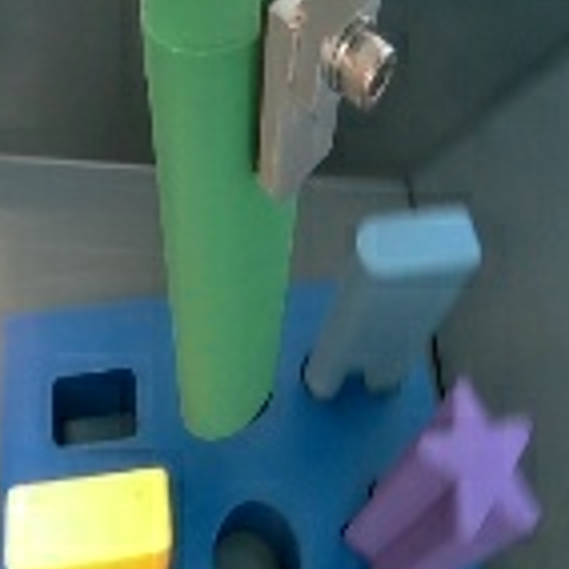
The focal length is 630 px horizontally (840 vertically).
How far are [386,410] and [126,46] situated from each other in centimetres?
23.1

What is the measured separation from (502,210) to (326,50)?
33.4cm

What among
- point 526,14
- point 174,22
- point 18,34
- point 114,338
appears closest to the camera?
point 174,22

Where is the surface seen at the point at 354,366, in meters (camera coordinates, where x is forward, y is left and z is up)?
(0.325, -0.034, -0.030)

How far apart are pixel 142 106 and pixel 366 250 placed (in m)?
0.216

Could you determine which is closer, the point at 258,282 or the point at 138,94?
the point at 258,282

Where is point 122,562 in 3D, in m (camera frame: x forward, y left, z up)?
(0.205, 0.054, -0.069)

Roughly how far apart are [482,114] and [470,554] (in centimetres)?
25.5

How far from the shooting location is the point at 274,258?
17.4cm

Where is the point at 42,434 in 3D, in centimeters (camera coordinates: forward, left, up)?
(30.7, 12.2, -5.7)

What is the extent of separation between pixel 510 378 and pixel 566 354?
0.107ft

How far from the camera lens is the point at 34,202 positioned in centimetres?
41.0

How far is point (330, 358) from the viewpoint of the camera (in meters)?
0.318

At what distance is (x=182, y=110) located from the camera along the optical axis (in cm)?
12.8

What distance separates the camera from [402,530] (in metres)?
0.278

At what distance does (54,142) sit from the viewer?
1.378ft

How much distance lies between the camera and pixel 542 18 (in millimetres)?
404

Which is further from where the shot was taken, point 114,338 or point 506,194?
point 506,194

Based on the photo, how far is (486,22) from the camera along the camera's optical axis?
0.403 metres

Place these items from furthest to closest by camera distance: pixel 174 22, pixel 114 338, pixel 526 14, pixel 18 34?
pixel 526 14
pixel 18 34
pixel 114 338
pixel 174 22

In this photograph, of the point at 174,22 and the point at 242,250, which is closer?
the point at 174,22

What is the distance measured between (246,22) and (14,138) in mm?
347

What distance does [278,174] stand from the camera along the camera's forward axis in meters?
0.135
